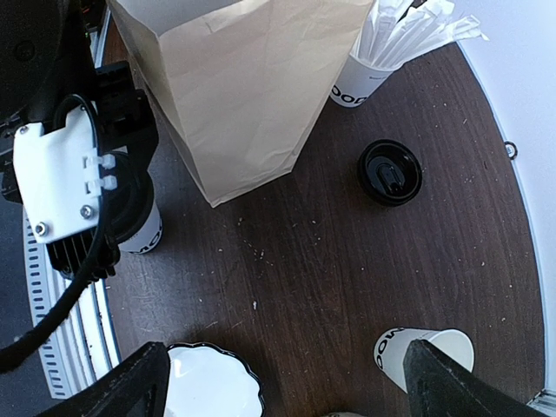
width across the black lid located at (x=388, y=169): 8.7 centimetres
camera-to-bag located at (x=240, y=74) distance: 14.2 centimetres
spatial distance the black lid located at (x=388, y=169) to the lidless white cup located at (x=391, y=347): 22.8 centimetres
